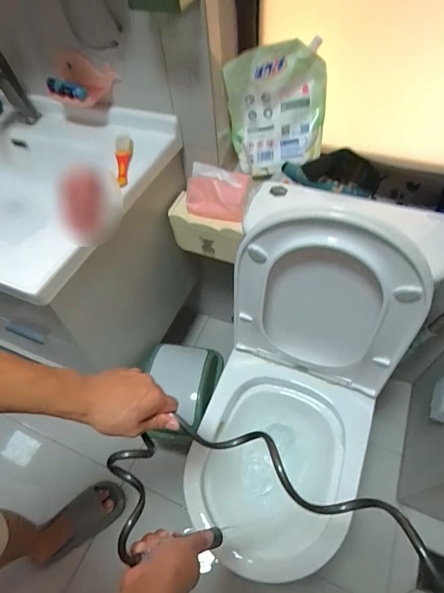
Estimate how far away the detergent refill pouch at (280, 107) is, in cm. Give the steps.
Endpoints: (272, 43), (272, 175)
Actual span ≈ 31.0 cm
Span in pixels = 175 − 43 = 132 px
Focal length ≈ 360 px
Distance from the camera = focal length × actual span / span in pixels = 360 × 31.0 / 132 = 84.5 cm
